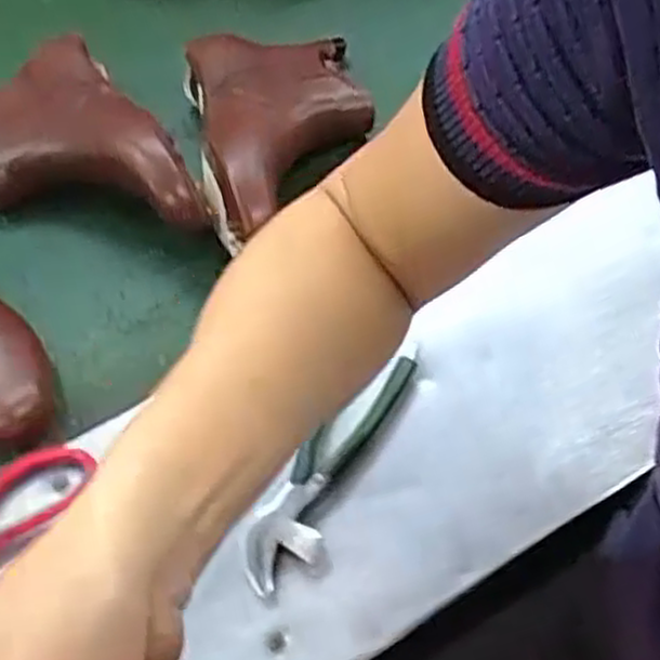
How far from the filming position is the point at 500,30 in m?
0.266

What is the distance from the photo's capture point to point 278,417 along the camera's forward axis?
0.979 feet

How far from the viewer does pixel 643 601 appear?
1.377 feet

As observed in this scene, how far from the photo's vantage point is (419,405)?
56.7cm

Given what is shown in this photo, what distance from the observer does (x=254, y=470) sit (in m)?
0.284

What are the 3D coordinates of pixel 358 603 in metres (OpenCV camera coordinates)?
(0.017, 0.162, 0.490)

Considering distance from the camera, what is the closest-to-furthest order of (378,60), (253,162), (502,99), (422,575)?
(502,99) < (422,575) < (253,162) < (378,60)

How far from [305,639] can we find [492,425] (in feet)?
0.609

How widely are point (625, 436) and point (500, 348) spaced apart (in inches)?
4.08

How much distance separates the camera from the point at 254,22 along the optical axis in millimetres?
950

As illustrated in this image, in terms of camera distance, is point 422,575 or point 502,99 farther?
point 422,575

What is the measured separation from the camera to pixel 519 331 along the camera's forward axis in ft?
1.938

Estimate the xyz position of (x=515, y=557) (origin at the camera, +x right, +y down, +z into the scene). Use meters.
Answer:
(0.112, 0.138, 0.497)

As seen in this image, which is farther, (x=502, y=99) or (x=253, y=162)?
(x=253, y=162)

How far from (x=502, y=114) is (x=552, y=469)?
1.040ft

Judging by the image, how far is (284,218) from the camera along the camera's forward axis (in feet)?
1.217

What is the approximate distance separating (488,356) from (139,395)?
25.1 centimetres

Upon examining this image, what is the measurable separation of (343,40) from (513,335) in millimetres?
369

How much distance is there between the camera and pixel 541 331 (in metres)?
0.589

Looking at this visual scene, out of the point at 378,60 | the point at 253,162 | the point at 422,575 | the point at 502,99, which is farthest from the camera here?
the point at 378,60

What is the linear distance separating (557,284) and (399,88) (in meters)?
0.360

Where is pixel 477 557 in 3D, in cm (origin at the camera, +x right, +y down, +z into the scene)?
(9.0, 13.9, 50.1)
